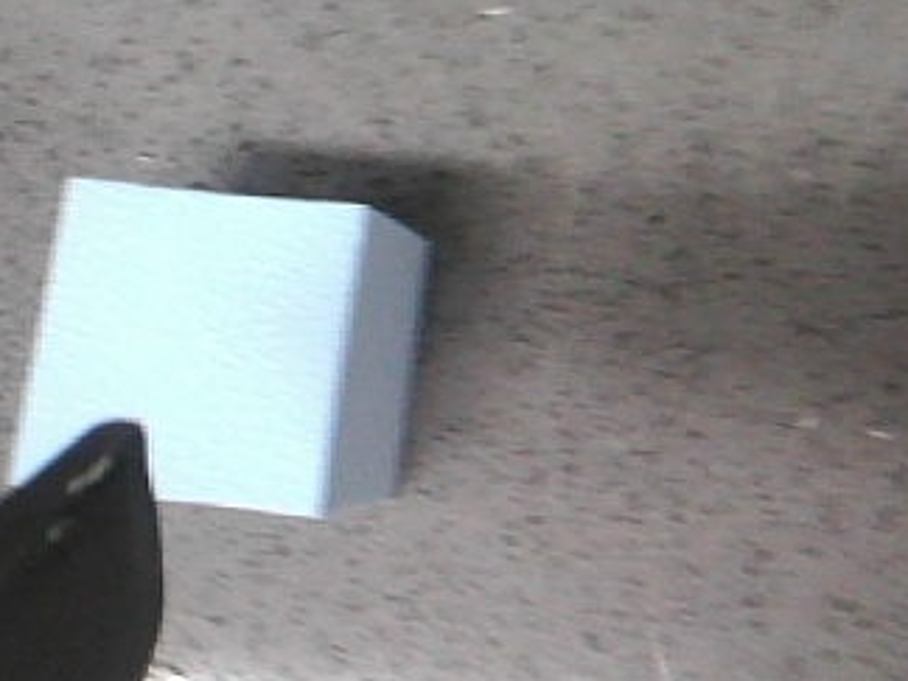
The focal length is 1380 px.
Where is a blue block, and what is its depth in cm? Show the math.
Pixel: (234, 323)
Edge pixels: (202, 502), (242, 196)
Size in the image = sqrt((242 - 202)^2 + (502 - 196)^2) = 309 px
Actual size ≈ 5.3 cm
Depth = focal length * actual size / size in the image = 1380 * 5.3 / 309 = 23.7 cm
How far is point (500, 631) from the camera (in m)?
0.304
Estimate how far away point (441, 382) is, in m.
0.316
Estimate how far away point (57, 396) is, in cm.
24.4
